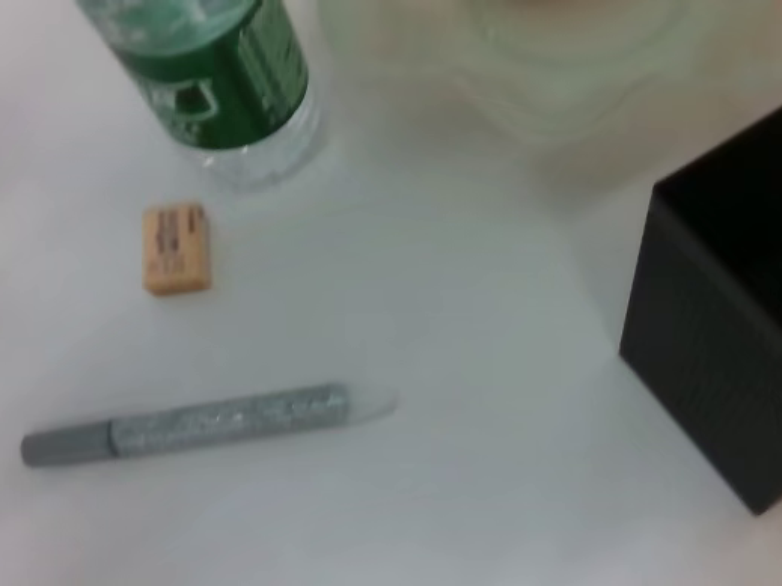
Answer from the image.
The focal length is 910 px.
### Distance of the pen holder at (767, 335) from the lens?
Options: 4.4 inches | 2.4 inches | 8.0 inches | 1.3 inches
8.0 inches

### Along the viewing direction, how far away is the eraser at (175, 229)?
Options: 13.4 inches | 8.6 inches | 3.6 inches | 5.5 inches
13.4 inches

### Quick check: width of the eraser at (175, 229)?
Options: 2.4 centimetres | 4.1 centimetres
2.4 centimetres

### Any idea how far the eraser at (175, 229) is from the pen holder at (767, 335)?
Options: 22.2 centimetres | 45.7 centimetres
22.2 centimetres

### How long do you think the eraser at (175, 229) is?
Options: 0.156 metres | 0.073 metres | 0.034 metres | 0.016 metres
0.034 metres

